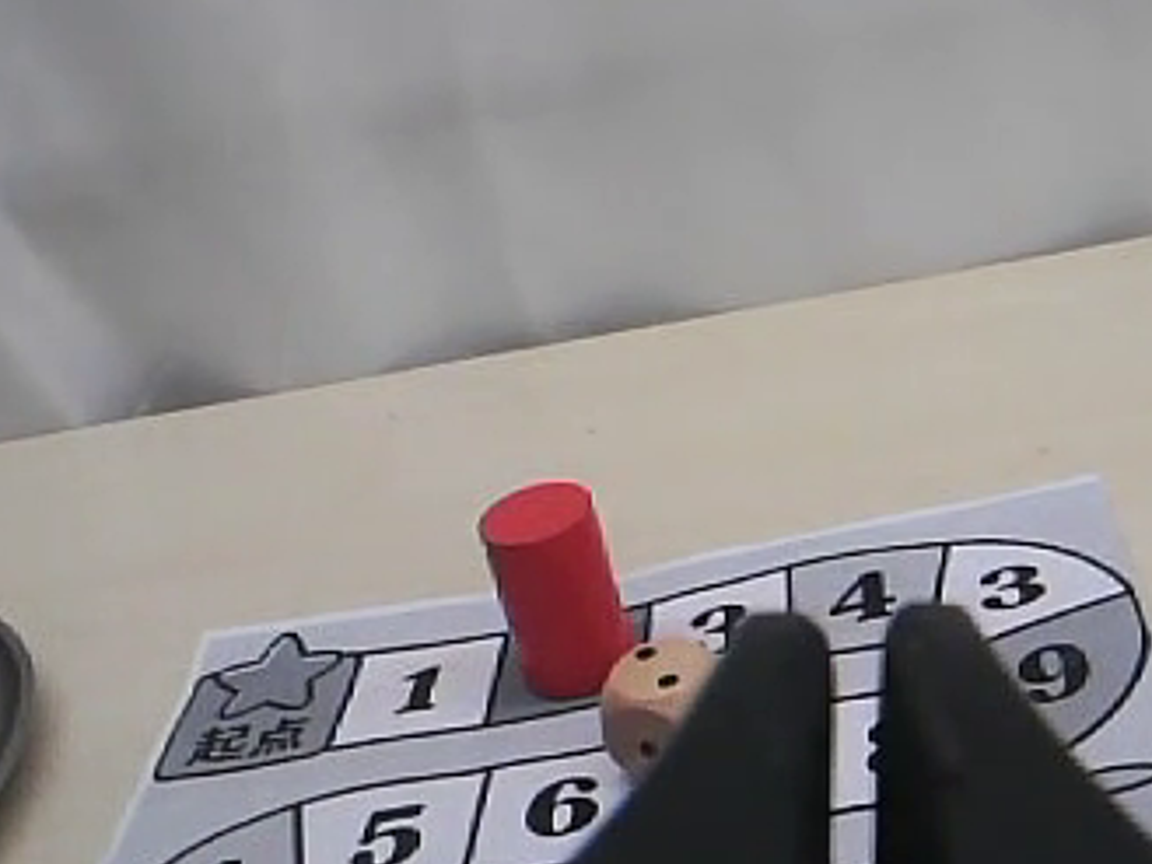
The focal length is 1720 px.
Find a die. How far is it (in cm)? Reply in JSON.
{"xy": [656, 680], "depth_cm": 45.4}
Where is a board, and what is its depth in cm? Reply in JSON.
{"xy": [362, 788], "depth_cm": 48.5}
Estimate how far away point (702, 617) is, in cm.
52.8
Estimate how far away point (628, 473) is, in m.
0.622
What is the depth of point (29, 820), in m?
0.504
